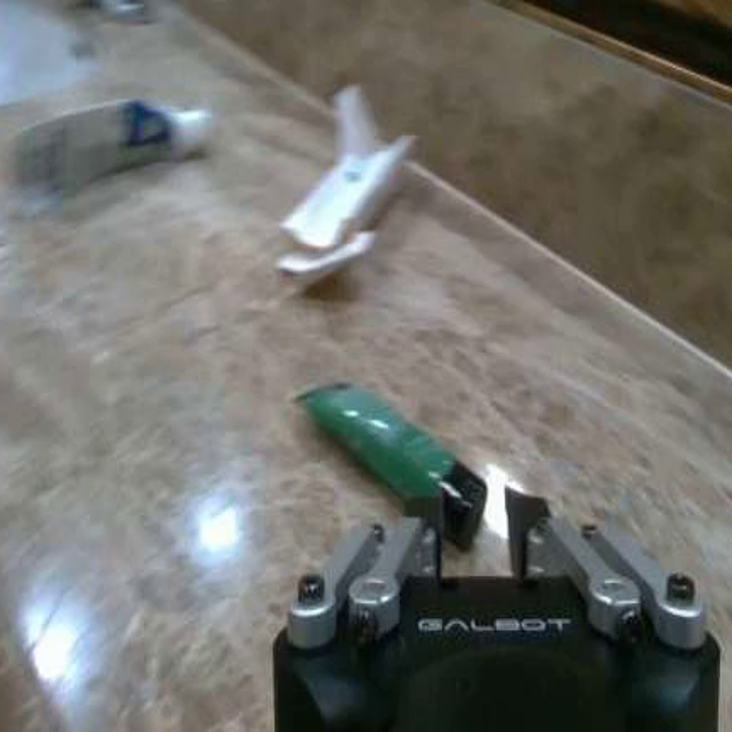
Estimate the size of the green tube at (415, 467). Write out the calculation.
Physical size ≈ 9.4 cm
Endpoints: (319, 388), (479, 519)
Size in pixels = √((479 − 319)² + (519 − 388)²) = 207 px
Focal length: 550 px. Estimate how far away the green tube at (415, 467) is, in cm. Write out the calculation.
Distance from the camera = focal length × physical size ÷ size in pixels = 550 × 9.4 ÷ 207 = 25.0 cm
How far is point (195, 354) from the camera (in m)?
0.304
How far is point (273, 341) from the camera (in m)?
0.323
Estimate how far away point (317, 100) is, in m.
0.587
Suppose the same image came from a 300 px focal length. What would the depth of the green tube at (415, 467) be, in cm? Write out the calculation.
Distance from the camera = focal length × physical size ÷ size in pixels = 300 × 9.4 ÷ 207 = 13.6 cm
